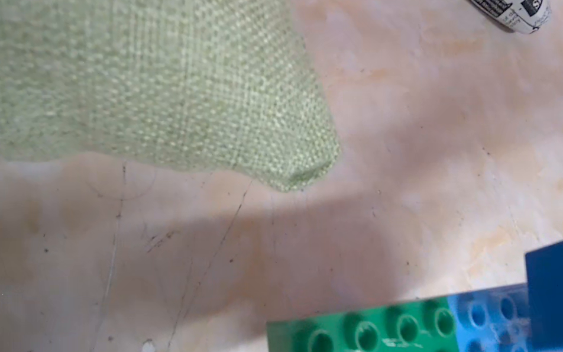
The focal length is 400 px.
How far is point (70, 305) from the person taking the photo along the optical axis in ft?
0.542

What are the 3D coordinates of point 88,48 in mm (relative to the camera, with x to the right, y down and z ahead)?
(-40, -25, 85)

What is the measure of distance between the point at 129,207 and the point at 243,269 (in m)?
0.060

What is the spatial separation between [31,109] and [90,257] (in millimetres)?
93

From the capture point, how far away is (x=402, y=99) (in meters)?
0.272

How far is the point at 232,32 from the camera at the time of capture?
0.320ft

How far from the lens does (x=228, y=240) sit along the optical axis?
19.8 cm

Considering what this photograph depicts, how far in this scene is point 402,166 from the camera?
0.255m

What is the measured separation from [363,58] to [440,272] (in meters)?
0.139

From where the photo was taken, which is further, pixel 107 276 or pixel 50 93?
pixel 107 276

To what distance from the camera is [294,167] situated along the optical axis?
120mm

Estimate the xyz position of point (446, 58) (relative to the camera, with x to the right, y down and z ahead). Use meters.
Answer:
(0.127, -0.085, 0.303)

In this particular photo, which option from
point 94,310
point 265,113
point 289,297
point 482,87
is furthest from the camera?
point 482,87

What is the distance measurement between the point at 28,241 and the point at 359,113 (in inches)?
7.39

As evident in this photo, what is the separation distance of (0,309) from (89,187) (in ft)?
0.177

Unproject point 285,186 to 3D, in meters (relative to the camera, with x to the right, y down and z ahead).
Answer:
(0.002, 0.003, 0.123)

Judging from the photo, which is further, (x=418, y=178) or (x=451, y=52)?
(x=451, y=52)

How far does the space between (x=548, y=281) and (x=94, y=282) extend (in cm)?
17.1

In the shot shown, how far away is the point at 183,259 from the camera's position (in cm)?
18.7

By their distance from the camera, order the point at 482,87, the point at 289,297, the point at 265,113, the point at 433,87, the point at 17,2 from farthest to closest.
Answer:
the point at 482,87 > the point at 433,87 > the point at 289,297 > the point at 265,113 > the point at 17,2

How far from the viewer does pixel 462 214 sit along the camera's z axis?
0.262m

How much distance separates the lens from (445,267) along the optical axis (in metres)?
0.244

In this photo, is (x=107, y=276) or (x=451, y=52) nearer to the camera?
(x=107, y=276)
